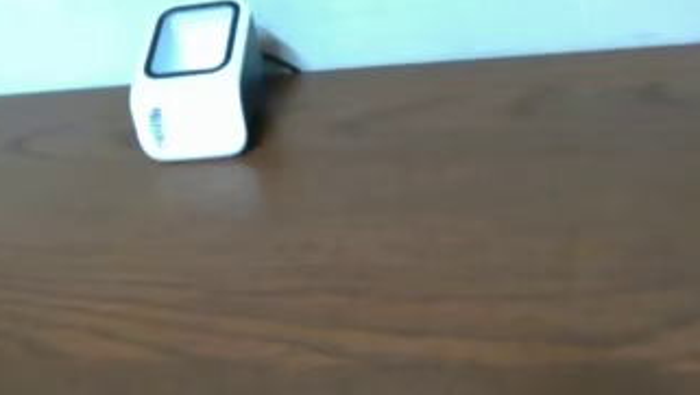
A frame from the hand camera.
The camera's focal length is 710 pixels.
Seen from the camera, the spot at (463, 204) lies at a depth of 17.7 in.
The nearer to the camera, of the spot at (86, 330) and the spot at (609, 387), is the spot at (609, 387).
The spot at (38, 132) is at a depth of 25.0 in.
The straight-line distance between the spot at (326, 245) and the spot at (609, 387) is 7.3 in.
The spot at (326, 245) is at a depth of 17.2 in.
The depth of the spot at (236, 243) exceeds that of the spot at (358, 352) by 3.6 in.
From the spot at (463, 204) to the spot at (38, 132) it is 15.9 in.
